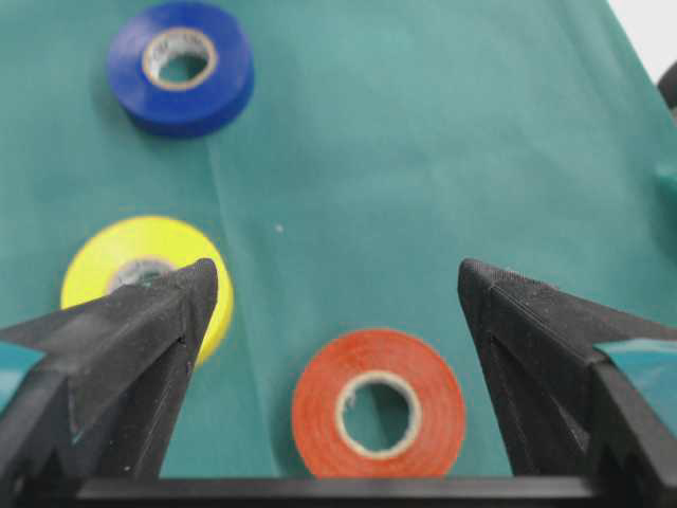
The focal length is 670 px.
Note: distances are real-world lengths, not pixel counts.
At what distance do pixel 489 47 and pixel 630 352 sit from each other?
31.1cm

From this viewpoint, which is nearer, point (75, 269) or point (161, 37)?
point (75, 269)

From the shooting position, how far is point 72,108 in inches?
14.27

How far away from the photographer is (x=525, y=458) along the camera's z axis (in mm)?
126

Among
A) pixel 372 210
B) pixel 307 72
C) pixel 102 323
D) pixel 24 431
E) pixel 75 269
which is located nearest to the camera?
pixel 24 431

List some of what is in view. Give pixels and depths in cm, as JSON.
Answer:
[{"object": "orange roll", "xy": [316, 402], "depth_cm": 29.3}]

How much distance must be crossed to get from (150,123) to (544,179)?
0.673 ft

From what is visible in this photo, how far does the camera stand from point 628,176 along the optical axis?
0.35 metres

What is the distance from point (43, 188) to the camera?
34.6cm

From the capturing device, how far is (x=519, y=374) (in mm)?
137

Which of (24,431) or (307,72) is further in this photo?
(307,72)

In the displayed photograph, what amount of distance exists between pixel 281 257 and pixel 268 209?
2.7 cm

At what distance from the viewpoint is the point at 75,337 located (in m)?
0.11

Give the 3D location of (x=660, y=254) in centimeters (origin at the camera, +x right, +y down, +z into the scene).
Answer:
(16.6, 0.3, 33.6)

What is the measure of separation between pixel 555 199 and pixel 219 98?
0.591 ft

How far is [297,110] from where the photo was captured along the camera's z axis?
14.30 inches

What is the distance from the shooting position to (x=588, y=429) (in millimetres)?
100

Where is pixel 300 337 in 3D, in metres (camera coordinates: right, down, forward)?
(-0.013, 0.042, 0.321)
